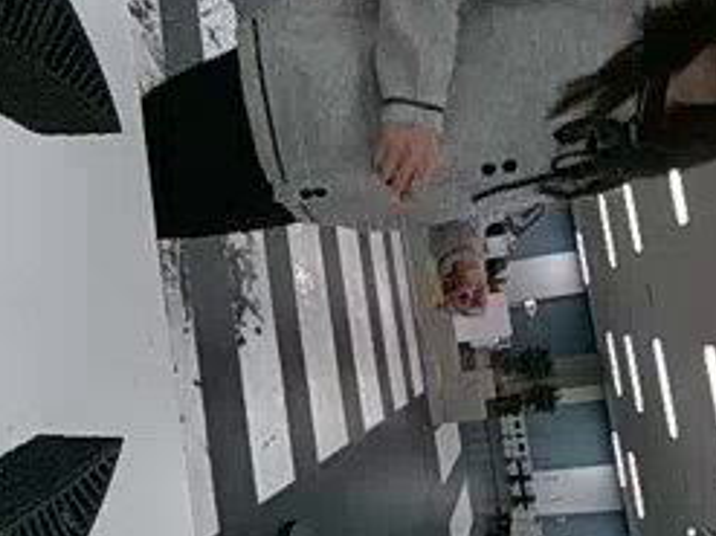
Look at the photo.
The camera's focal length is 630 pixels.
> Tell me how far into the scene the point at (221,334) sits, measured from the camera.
approx. 237 cm
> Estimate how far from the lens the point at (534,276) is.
approx. 1441 cm
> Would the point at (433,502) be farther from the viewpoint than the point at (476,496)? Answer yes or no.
no
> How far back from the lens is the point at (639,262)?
approx. 848 cm
